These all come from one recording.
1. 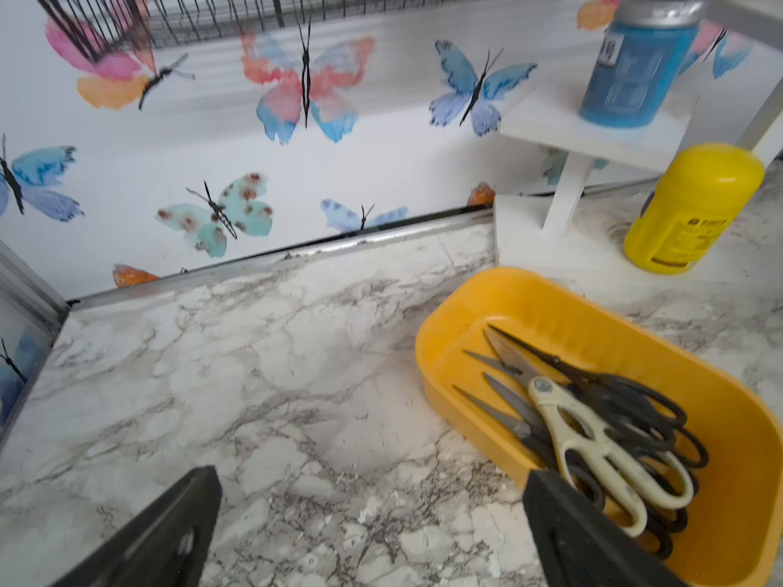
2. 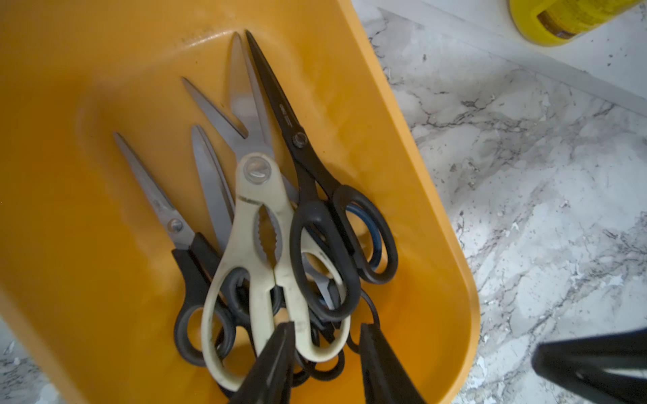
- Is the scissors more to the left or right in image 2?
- Left.
